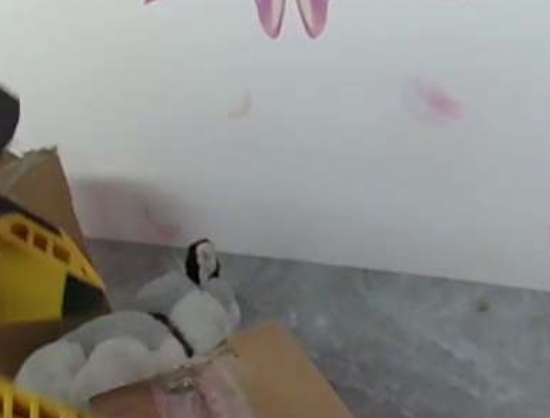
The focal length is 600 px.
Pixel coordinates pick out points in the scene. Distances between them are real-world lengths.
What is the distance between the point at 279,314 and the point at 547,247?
0.291 metres

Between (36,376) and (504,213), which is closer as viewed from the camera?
(36,376)

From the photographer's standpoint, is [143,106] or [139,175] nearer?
[143,106]

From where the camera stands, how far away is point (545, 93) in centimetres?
50.2

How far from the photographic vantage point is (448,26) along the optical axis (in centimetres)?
50.6

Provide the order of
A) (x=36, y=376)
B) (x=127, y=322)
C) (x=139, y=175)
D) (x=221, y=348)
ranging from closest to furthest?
(x=221, y=348)
(x=36, y=376)
(x=127, y=322)
(x=139, y=175)

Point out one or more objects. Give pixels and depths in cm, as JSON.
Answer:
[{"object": "white plush toy", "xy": [151, 333], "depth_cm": 47.1}]

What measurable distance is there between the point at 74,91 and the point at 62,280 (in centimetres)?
48.7

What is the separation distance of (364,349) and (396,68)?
271 millimetres

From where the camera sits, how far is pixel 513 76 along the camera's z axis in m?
0.506

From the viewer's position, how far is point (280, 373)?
32.9 centimetres

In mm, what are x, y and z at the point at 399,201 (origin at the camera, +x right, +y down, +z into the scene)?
(128, -9, 611)

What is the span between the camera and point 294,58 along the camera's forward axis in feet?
1.885

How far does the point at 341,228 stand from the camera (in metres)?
0.653

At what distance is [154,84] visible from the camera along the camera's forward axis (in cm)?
64.3

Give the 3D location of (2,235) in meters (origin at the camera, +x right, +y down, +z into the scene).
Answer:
(-0.119, 0.007, 0.238)

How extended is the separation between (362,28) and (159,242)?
380 millimetres

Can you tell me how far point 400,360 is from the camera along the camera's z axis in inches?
21.26
